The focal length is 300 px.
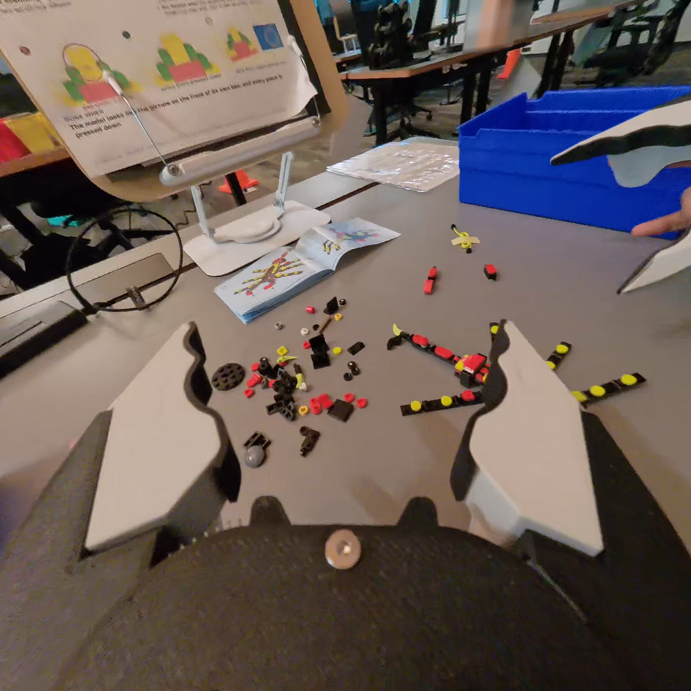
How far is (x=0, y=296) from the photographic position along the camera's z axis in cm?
178.3

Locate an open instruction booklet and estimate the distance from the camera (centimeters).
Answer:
(300, 265), 39.8 centimeters

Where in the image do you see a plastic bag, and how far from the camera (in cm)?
(397, 163), 65.7 cm

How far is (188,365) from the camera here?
99 mm

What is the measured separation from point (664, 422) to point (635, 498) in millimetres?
215

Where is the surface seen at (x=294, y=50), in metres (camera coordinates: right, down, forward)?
(-0.062, -0.365, 0.373)

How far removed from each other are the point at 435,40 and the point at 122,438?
17.400 feet

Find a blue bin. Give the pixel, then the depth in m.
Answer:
[532, 174], 0.384 m

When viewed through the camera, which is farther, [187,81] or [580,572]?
[187,81]

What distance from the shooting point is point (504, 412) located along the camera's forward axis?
3.19 inches

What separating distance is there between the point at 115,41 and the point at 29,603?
1.482ft

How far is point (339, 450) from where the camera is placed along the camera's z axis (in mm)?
227

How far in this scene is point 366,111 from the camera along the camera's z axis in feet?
7.713

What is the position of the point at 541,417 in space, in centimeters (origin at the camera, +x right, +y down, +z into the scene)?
(5.3, 2.0, 7.9)

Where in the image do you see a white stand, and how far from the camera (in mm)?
(247, 232), 499 mm

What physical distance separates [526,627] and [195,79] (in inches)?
18.67

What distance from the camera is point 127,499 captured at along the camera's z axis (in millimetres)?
61

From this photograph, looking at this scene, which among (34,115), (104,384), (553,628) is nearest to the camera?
(553,628)

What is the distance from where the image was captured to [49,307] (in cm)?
40.5

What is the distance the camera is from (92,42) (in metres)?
0.288

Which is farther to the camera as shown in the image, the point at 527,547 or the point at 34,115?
the point at 34,115
